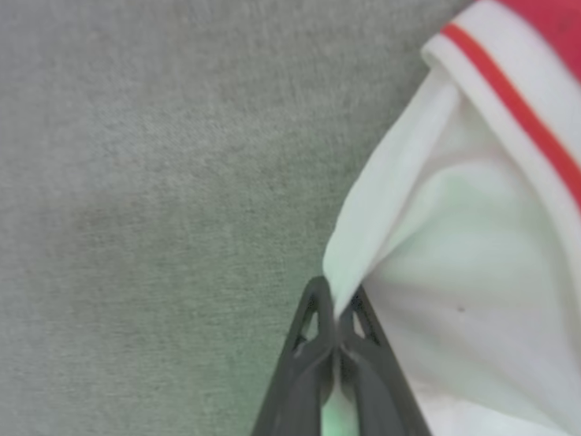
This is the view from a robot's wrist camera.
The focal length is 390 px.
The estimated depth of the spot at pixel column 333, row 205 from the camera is 122mm.
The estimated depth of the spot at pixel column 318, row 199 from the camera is 124mm.
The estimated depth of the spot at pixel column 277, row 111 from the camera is 129mm.
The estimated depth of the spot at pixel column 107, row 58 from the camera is 155mm.
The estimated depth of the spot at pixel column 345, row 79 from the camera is 121mm.
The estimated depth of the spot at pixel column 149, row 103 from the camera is 147mm.
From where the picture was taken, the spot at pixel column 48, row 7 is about 163mm away.
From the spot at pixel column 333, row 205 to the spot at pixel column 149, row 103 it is 79mm.
